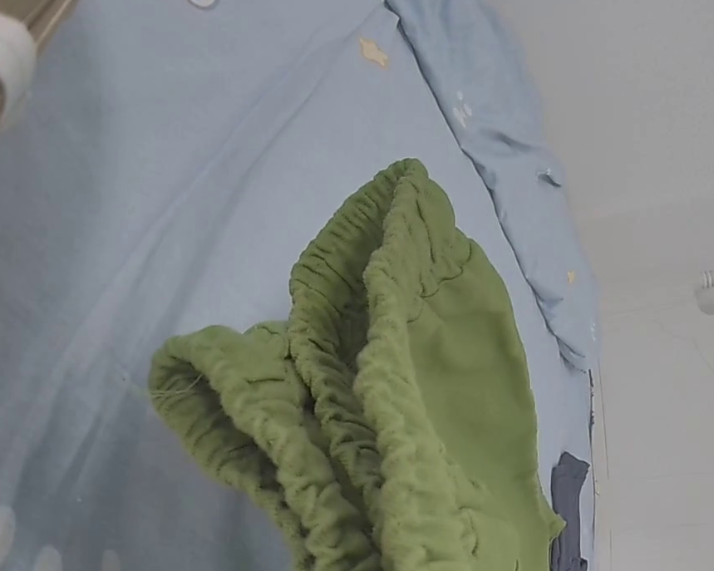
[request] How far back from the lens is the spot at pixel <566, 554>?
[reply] It's 495mm away.
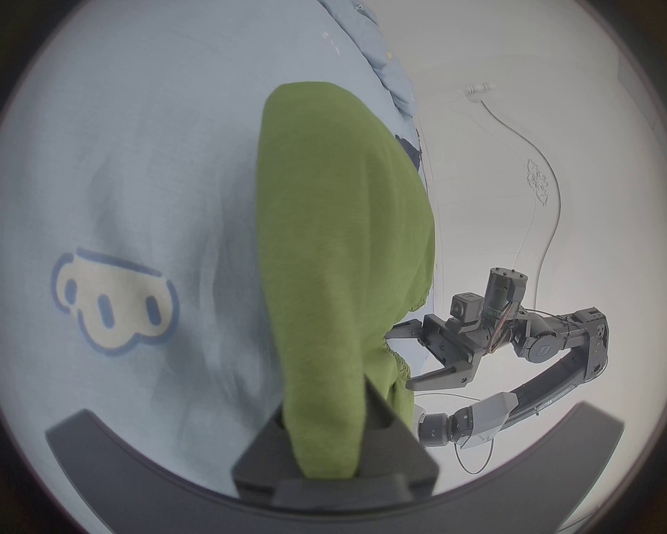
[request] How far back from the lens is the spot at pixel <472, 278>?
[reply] It's 640mm away.
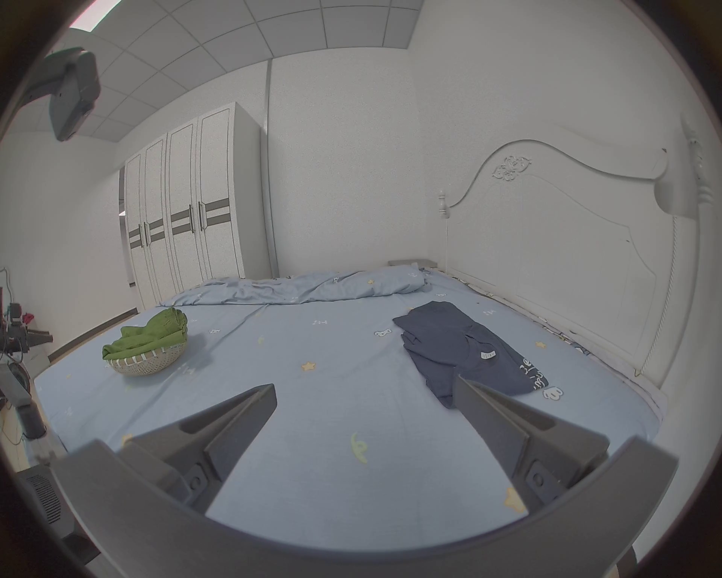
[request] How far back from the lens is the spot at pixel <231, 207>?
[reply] It's 1259mm away.
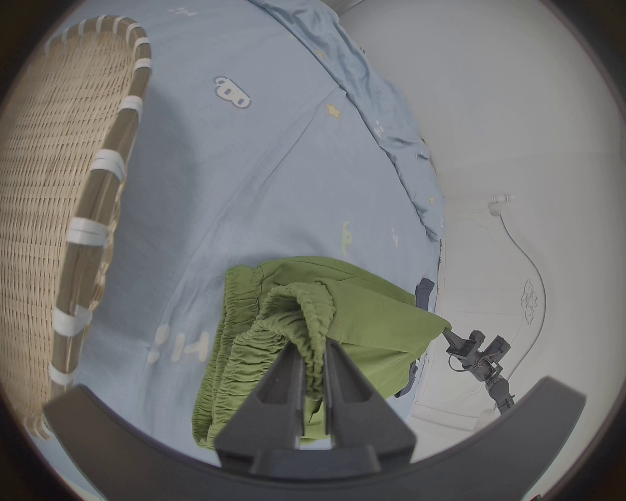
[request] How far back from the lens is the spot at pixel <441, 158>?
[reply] It's 1167mm away.
